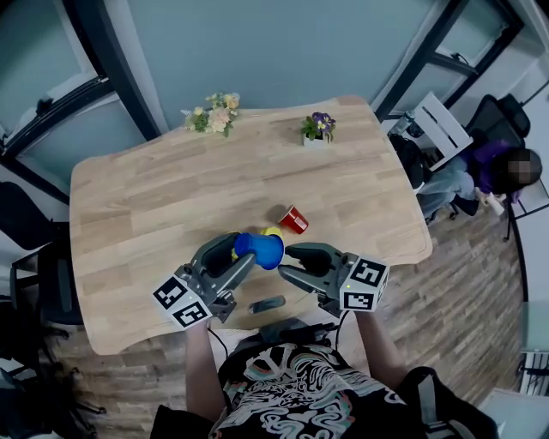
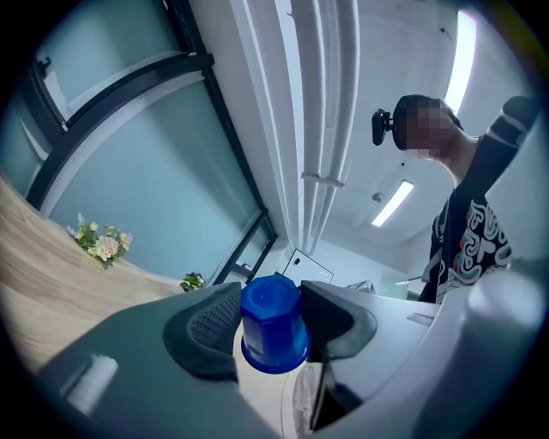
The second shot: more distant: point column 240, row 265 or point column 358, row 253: Point column 358, row 253
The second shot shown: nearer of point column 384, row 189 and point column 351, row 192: Point column 384, row 189
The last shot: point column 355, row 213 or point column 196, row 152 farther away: Point column 355, row 213
